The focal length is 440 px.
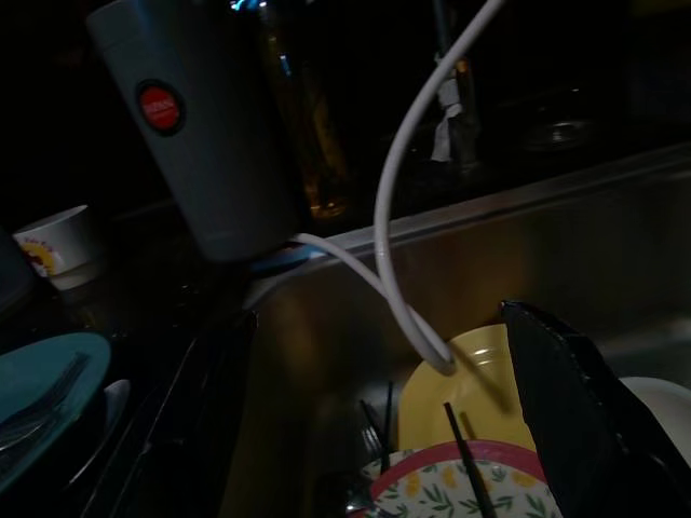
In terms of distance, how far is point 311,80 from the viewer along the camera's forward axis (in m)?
0.434

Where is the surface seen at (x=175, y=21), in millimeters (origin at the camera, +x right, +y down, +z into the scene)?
(-137, -189, 353)

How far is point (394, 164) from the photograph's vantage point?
0.328 metres

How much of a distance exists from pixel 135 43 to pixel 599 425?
1.358 ft

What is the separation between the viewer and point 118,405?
233mm

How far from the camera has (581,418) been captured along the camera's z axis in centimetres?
7.3

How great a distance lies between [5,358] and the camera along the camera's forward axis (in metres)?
0.348

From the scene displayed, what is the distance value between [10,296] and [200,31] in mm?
387

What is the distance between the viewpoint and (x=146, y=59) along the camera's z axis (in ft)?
1.192

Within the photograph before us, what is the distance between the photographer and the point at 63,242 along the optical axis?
50.5 centimetres

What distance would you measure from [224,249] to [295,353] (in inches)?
5.07

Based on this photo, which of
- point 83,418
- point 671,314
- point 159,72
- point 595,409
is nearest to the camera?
point 595,409

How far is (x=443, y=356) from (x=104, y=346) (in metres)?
0.240

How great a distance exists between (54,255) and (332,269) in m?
0.329

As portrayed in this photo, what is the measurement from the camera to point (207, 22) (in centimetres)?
36.2

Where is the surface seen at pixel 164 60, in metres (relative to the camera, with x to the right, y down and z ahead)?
(-0.150, -0.160, 0.362)

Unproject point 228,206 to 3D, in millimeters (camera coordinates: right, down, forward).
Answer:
(-112, -45, 420)

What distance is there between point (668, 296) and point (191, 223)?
0.494 m

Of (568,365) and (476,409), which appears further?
(476,409)

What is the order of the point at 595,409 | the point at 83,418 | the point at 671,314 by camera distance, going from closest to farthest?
the point at 595,409 < the point at 83,418 < the point at 671,314

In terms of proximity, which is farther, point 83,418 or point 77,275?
point 77,275

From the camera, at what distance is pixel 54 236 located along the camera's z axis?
1.640 ft

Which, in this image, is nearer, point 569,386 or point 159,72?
point 569,386
